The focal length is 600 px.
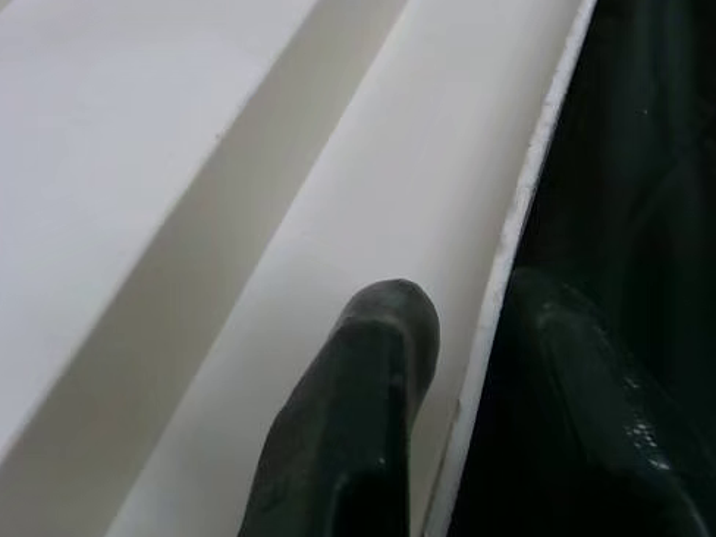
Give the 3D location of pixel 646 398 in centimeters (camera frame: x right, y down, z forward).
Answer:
(3.0, 1.4, 6.1)

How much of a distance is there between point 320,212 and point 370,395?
0.10m

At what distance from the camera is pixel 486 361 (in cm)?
8.0

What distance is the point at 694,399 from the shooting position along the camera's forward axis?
10.4cm

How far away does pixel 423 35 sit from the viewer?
0.644 ft

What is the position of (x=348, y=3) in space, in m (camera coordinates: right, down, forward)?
(-0.003, -0.082, 0.183)

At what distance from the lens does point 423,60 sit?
0.623 ft

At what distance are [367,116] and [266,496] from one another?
0.14 m

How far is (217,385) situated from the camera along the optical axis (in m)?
0.14

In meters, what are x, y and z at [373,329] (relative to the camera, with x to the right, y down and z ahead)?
(0.002, 0.007, 0.073)

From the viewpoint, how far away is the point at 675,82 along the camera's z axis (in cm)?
15.4

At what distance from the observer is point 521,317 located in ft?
0.25

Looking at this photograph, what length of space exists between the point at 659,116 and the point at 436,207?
62 mm

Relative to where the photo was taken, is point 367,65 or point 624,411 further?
point 367,65

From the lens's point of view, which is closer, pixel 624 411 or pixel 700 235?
pixel 624 411

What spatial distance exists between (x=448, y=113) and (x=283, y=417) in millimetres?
127

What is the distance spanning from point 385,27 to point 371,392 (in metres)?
0.16

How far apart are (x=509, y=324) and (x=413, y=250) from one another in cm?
7.1

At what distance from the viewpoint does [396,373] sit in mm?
68

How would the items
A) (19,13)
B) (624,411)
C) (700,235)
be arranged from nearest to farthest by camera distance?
(624,411)
(700,235)
(19,13)

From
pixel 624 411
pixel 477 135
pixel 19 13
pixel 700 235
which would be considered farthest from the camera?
pixel 19 13

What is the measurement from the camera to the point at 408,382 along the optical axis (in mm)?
70

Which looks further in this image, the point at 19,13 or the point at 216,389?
the point at 19,13
